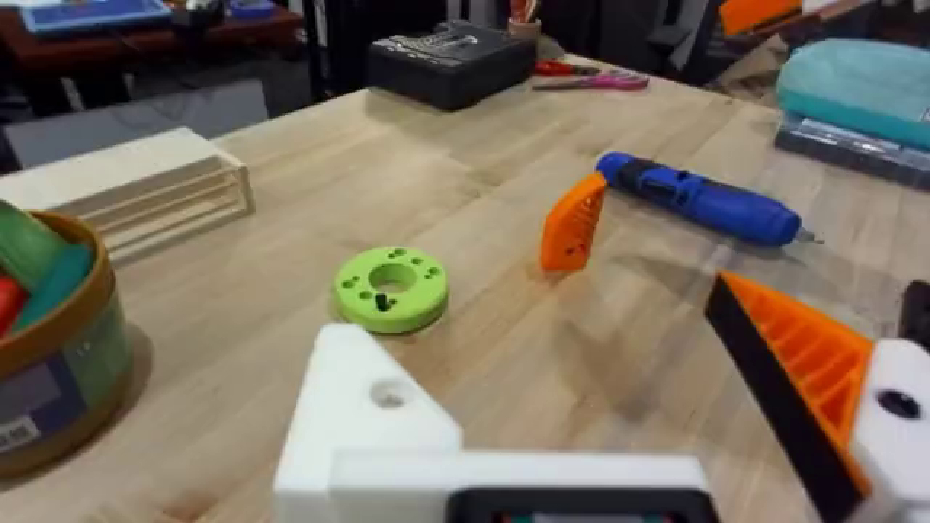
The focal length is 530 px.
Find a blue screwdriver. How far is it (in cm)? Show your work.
Location: (741, 212)
Opposite edges: (598, 166), (816, 238)
Span in pixels = sqrt((816 - 598)**2 + (238 - 166)**2) = 230 px
Actual span ~ 23.1 cm
Depth = focal length * actual span / span in pixels = 530 * 23.1 / 230 = 53.2 cm
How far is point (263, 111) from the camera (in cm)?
156.5
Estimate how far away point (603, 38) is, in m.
1.609
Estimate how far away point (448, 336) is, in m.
0.399
